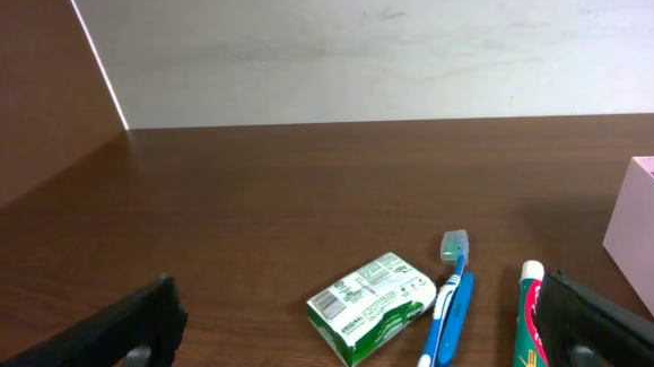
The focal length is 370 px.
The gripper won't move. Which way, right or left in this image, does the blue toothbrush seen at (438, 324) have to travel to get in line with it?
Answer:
left
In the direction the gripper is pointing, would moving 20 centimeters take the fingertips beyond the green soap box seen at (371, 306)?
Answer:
Yes
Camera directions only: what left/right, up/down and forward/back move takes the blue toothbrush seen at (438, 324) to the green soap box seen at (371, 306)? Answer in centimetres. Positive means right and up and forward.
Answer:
[-4.8, 1.3, 0.1]
